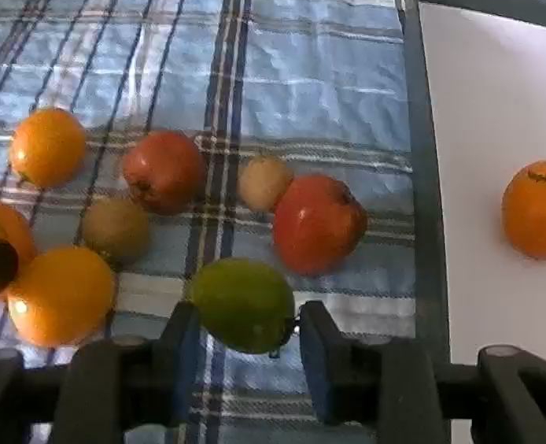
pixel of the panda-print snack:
Panda-print snack not visible.
pixel of the green fruit:
(242, 316)
